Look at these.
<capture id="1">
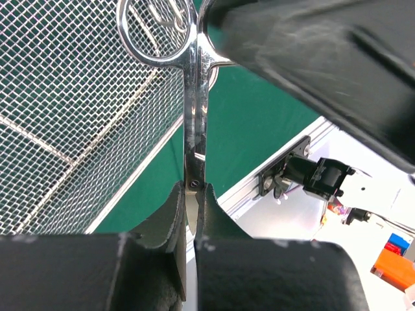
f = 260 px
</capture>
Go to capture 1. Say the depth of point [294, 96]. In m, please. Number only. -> 0.082
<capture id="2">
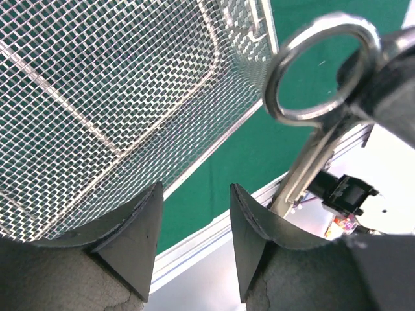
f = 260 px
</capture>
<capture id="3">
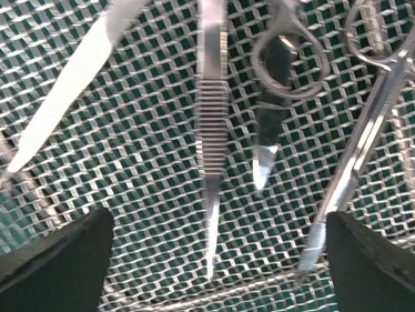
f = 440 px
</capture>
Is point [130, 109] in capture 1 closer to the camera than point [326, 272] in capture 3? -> no
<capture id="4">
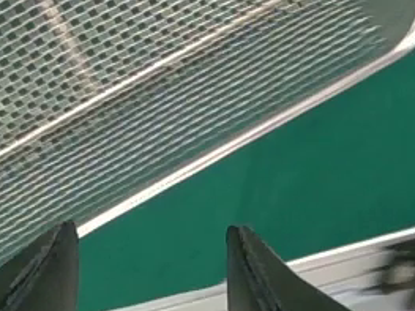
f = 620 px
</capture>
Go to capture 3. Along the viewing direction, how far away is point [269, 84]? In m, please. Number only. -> 0.164
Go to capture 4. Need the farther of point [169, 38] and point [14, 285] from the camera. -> point [169, 38]
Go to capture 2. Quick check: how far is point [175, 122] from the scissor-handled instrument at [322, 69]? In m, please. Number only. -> 0.291
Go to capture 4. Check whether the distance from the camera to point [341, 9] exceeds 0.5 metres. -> no
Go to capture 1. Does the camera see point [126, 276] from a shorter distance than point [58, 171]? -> yes
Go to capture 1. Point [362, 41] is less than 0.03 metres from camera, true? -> no
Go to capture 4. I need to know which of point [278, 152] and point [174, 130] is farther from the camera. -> point [278, 152]
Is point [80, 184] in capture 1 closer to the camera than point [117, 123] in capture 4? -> yes
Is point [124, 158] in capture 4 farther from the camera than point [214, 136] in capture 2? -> yes
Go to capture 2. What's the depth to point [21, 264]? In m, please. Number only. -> 0.040
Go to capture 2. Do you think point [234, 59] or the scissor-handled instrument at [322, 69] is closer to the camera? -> point [234, 59]
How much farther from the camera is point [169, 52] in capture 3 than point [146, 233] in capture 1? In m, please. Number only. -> 0.089
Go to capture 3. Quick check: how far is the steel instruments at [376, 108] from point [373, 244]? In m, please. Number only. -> 0.078
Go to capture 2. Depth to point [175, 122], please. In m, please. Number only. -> 0.278
